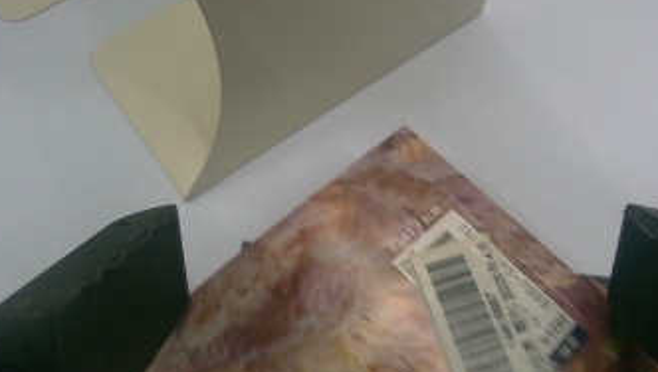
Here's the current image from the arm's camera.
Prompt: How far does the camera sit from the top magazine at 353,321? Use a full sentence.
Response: The estimated depth of the top magazine at 353,321 from the camera is 4 inches.

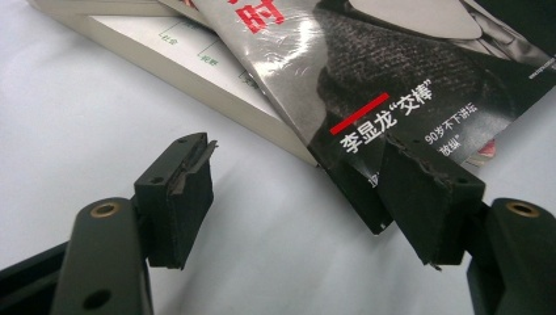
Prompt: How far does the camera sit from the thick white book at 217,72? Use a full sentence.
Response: The estimated depth of the thick white book at 217,72 from the camera is 5 inches.

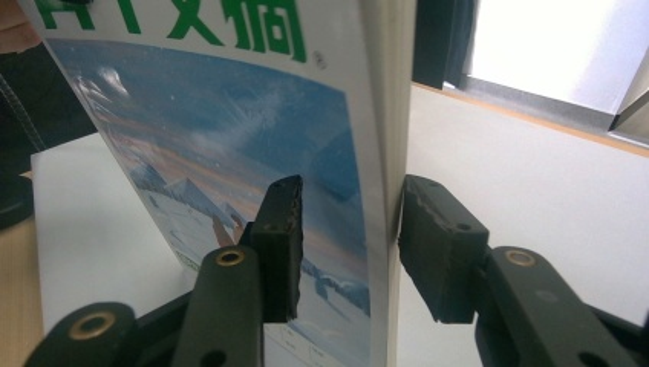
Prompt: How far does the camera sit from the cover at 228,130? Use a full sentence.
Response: The estimated depth of the cover at 228,130 from the camera is 4 inches.

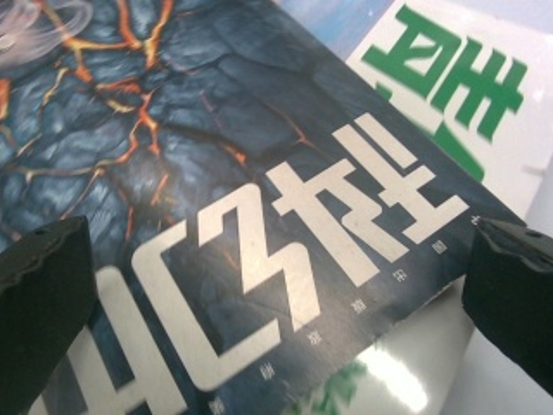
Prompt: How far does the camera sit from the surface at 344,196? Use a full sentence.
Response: The estimated depth of the surface at 344,196 from the camera is 4 inches.

